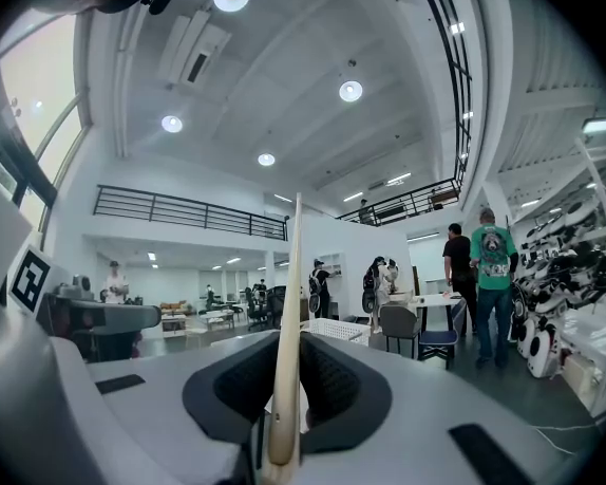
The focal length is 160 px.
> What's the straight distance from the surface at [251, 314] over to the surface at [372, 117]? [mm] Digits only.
6623
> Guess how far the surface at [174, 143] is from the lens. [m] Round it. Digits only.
3.40
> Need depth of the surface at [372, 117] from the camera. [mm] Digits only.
3957
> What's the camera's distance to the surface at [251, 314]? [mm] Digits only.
3815
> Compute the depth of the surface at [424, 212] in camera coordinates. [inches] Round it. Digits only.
162
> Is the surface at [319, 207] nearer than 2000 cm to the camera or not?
Yes
